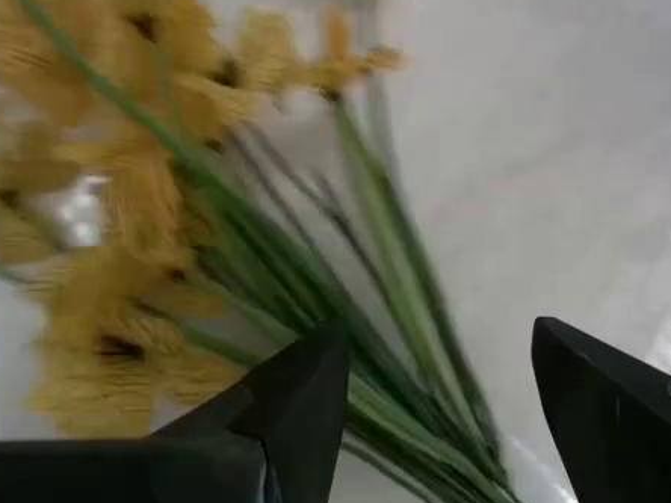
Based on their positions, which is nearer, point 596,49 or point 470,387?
point 470,387

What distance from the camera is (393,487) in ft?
0.48

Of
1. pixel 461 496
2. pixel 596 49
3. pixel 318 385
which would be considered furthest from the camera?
pixel 596 49

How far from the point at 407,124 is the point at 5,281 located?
0.387 feet

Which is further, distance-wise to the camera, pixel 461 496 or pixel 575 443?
pixel 461 496

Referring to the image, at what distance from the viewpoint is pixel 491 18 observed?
0.17 m

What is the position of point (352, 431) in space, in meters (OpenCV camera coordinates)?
(0.005, 0.053, 0.144)

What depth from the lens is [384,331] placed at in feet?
0.50

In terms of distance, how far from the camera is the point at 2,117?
12.8 centimetres

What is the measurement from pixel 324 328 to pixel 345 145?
0.07m

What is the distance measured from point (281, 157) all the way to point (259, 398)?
9.3cm

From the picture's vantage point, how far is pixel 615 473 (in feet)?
0.23

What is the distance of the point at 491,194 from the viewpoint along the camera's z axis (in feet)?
0.55

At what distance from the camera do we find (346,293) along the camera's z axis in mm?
150

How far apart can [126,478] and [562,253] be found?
17.0 centimetres

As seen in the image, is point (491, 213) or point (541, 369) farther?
point (491, 213)

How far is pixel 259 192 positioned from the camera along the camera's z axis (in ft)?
0.48

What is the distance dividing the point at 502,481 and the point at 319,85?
141mm

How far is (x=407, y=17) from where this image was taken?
0.523 feet

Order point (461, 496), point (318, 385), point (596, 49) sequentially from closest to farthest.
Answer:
point (318, 385)
point (461, 496)
point (596, 49)

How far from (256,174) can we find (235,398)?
8.8 cm

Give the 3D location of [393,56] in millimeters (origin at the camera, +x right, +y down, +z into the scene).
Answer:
(19, -63, 158)

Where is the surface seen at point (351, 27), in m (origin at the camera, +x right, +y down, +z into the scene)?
(0.005, -0.071, 0.155)
